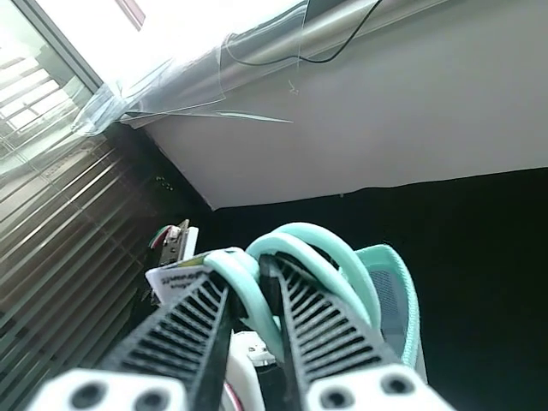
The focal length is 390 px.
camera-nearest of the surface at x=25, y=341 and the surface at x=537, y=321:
the surface at x=537, y=321
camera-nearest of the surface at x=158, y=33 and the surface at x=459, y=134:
the surface at x=459, y=134
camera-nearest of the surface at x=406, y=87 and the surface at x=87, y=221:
the surface at x=406, y=87
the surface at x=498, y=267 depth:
42.7 cm
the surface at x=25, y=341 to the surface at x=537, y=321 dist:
60.8 cm
